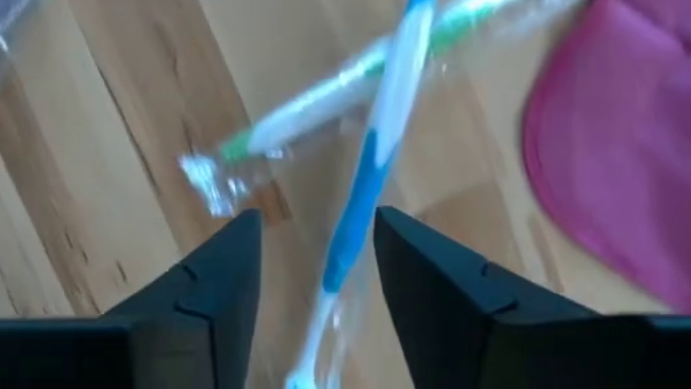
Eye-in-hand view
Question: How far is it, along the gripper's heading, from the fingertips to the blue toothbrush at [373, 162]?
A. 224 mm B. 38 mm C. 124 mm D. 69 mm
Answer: B

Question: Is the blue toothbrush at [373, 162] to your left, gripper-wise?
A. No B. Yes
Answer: A

